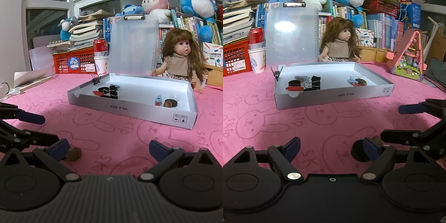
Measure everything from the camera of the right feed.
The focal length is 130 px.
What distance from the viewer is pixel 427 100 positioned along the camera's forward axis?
19.8cm

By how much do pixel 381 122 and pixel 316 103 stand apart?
0.14 metres

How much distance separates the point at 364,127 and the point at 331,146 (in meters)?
0.07

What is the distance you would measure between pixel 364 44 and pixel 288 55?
0.39m

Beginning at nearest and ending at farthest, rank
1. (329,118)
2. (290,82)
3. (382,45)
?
1. (329,118)
2. (290,82)
3. (382,45)

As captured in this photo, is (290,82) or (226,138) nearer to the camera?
(226,138)

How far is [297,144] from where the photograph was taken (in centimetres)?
12.7

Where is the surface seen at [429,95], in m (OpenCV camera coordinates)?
(0.362, -0.058, 0.387)

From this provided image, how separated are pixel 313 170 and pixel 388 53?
0.57 m

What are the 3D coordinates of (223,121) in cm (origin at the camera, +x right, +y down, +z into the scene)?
(-22.2, 2.2, 18.4)

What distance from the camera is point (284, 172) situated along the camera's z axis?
2.41 inches

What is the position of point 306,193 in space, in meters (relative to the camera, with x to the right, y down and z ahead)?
(-0.013, 0.037, 0.048)

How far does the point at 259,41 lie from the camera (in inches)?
13.77

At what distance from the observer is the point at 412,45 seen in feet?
1.45

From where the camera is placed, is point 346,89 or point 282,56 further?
point 282,56

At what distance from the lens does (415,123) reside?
24.0 centimetres

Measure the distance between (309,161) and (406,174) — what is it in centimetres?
12.5

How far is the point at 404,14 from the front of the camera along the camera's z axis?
1.885ft

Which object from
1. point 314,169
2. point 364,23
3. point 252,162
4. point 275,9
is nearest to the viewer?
point 252,162

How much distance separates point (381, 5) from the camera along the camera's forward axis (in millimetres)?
511

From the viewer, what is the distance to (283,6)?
0.36 m

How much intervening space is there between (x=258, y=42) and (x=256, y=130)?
0.35m

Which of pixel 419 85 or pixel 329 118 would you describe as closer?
pixel 329 118
